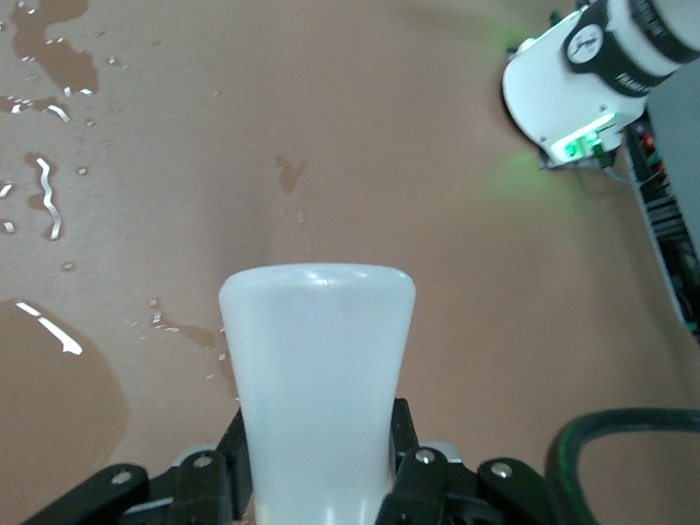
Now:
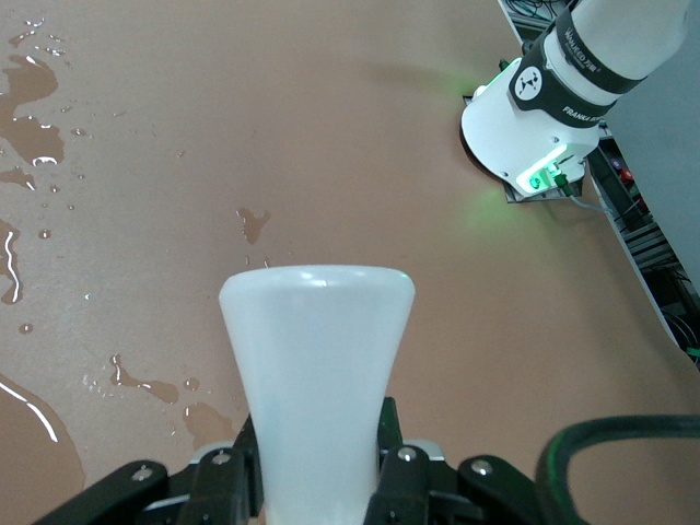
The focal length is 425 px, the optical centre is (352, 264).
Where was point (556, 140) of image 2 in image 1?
[602, 108]
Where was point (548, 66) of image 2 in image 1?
[611, 26]
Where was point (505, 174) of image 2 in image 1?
[542, 139]
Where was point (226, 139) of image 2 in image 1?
[265, 80]
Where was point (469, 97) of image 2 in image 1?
[514, 51]
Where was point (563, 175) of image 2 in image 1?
[601, 145]
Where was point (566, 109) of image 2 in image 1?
[620, 77]
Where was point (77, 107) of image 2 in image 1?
[110, 32]
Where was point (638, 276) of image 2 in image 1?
[656, 253]
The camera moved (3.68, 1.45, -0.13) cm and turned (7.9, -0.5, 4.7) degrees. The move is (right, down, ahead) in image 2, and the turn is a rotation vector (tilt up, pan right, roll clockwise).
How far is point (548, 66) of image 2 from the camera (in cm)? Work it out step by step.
Same point in image 1: (611, 26)
Lens distortion: small
Without the rotation = (611, 26) rotated by (-7.9, 0.5, -4.7) degrees = (582, 78)
Parallax in x = 582 − 548 = 34 px
Pixels from centre = 582 − 352 = 230 px
Depth = (focal length × move right − pixels from centre × move ahead) / parallax = (425 × 3.68 − 230 × (-0.13)) / 34 = (1564 − (-29.9)) / 34 = 1593.9 / 34 = 46.9 cm
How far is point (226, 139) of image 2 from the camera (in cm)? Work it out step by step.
Same point in image 1: (265, 80)
Lens distortion: small
Without the rotation = (265, 80) rotated by (-7.9, 0.5, -4.7) degrees = (261, 153)
Parallax in x = 261 − 226 = 35 px
Pixels from centre = 261 − 352 = -91 px
Depth = (focal length × move right − pixels from centre × move ahead) / parallax = (425 × 3.68 − (-91) × (-0.13)) / 35 = (1564 − 11.83) / 35 = 1552.17 / 35 = 44.3 cm
